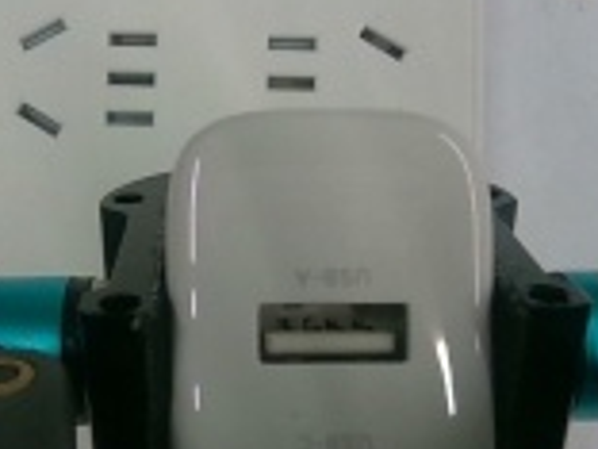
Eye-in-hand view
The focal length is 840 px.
Q1. Which one is closer up, the spot at (151,147) or the white charger at (327,404)?
(A) the white charger at (327,404) (B) the spot at (151,147)
A1. (A) the white charger at (327,404)

Q2. Which of the spot at (362,209) or the spot at (404,63) is the shorter distance from the camera?
(A) the spot at (404,63) (B) the spot at (362,209)
A2. (B) the spot at (362,209)

Q3. Find the depth of the spot at (308,397).
(A) 8.4 centimetres (B) 16.0 centimetres (C) 30.7 centimetres
A3. (A) 8.4 centimetres

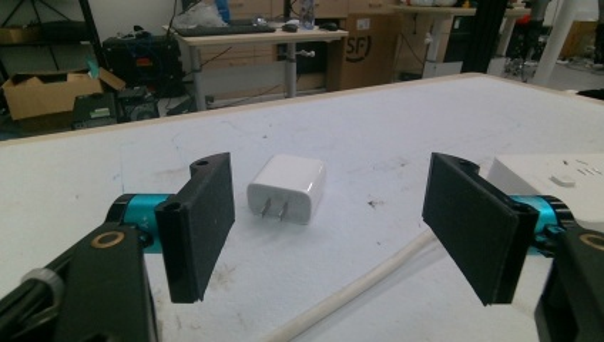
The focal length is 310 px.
Q4. Which one is closer up, the spot at (480,52) or the spot at (26,218)?
(A) the spot at (480,52) (B) the spot at (26,218)
A4. (B) the spot at (26,218)

Q5. Which of the spot at (200,204) or the charger at (287,188) is the shorter distance from the camera?
(A) the charger at (287,188) (B) the spot at (200,204)
A5. (B) the spot at (200,204)

Q6. Find the depth of the spot at (258,302).
(A) 7.7 centimetres (B) 16.6 centimetres
A6. (B) 16.6 centimetres

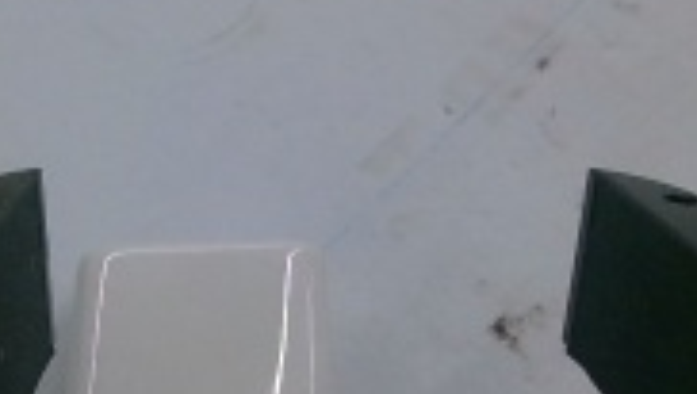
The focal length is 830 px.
Q7. Which one is closer up, the spot at (63,292) or the small white plug adapter at (204,384)?
(A) the spot at (63,292) (B) the small white plug adapter at (204,384)
A7. (B) the small white plug adapter at (204,384)

Q8. Find the depth of the spot at (637,21).
(A) 37.6 centimetres (B) 23.0 centimetres
A8. (B) 23.0 centimetres

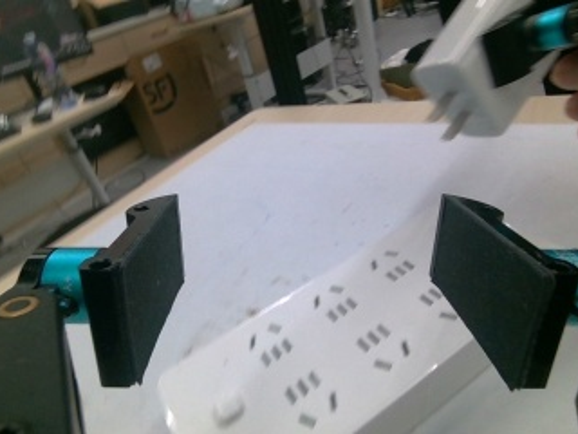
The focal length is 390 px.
Q9. Which one is closer up, the spot at (535,28) or the spot at (177,66)?
(A) the spot at (535,28) (B) the spot at (177,66)
A9. (A) the spot at (535,28)

Q10. Find the depth of the strip at (342,353).
(A) 18.9 centimetres (B) 41.6 centimetres
A10. (A) 18.9 centimetres

